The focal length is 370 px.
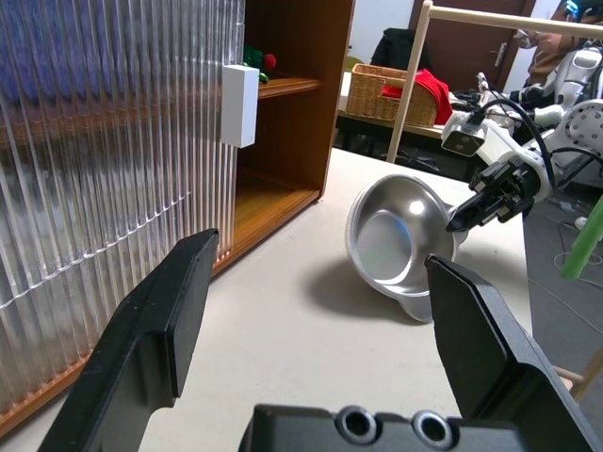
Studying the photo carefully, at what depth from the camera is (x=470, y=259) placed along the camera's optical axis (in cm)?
45.1

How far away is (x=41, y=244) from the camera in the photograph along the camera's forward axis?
0.183 metres

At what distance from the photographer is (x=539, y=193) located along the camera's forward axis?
387 mm

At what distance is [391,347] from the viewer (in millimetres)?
305

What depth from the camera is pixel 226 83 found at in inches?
10.32

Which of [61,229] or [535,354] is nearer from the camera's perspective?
[535,354]

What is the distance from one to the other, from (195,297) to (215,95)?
8.33 inches

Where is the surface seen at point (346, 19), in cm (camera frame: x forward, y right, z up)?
(40.4, 4.9, 22.9)

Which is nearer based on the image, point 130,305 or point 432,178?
point 130,305

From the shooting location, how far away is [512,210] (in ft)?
1.286

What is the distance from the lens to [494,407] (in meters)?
0.074

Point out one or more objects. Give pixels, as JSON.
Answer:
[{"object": "wicker basket", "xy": [396, 84]}]

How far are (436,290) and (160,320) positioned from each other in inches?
2.86

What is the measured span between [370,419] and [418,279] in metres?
0.327

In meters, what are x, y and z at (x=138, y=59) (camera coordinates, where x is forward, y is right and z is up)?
(0.198, -0.088, 0.090)

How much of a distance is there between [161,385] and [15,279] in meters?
0.152

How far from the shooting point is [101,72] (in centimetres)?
18.1
